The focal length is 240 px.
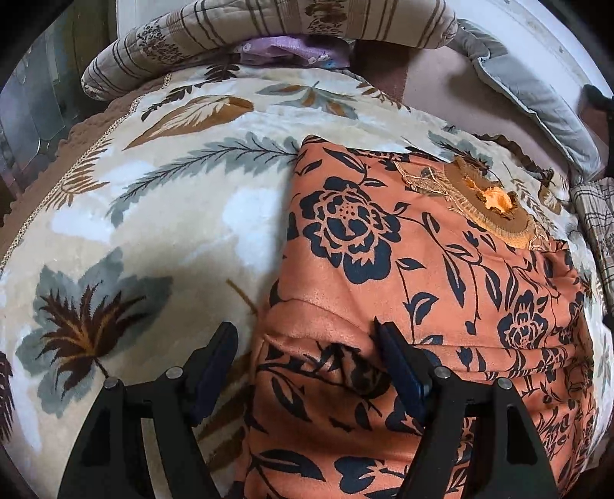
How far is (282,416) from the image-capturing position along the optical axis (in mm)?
88

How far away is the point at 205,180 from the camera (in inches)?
7.05

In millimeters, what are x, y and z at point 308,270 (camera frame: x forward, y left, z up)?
(115, -1, -3)

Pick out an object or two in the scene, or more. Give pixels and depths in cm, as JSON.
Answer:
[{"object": "tan-gold embroidered neckline", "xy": [495, 214], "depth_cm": 21.5}]

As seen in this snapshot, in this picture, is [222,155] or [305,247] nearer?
[305,247]

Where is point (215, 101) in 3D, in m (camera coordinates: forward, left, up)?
(0.249, 0.124, 0.222)

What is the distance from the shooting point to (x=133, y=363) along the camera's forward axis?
9.6 centimetres

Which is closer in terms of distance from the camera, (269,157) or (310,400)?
(310,400)

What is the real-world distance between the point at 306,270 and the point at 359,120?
11.25 inches

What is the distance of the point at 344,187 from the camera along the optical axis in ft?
0.514

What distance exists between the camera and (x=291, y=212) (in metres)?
0.145

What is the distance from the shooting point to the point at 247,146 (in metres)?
0.209

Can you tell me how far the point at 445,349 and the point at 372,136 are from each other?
258mm

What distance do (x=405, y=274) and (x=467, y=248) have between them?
0.229 feet

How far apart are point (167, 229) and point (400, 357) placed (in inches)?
6.50

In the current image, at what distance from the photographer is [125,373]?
0.091 meters

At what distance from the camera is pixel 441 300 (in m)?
0.129

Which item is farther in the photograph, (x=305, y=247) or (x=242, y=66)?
(x=242, y=66)
